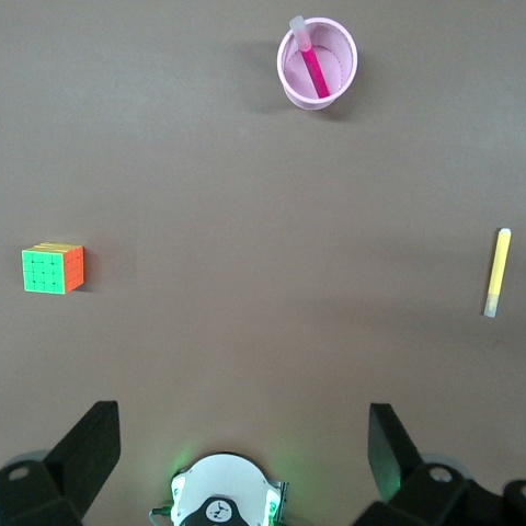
sideways alignment to the pink marker ... 3.9 centimetres right.
the pink marker forward offset from the fingertips along the approach axis ... 31.5 centimetres.
the pink marker up/down offset (gripper frame) ... 29.3 centimetres up.
